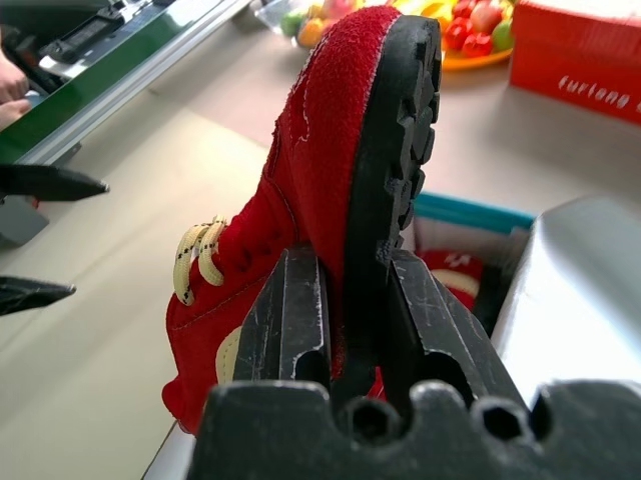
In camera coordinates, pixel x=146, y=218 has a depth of 43 cm.
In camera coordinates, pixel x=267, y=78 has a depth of 53 cm.
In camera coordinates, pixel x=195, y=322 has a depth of 15 cm.
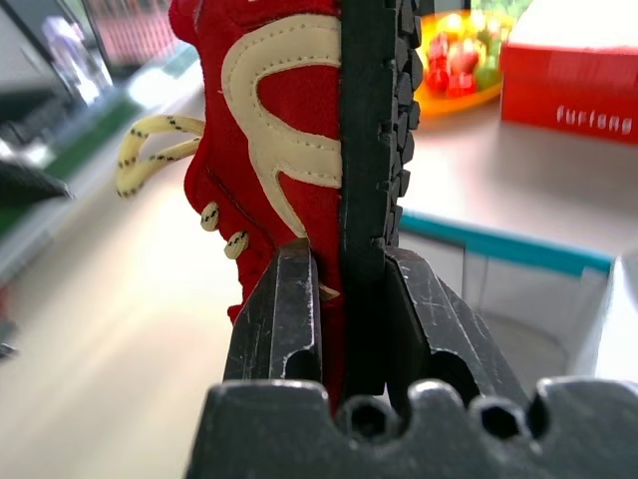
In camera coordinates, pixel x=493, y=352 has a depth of 6 cm.
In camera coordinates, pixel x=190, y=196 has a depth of 12 cm.
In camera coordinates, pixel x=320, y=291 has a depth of 8 cm.
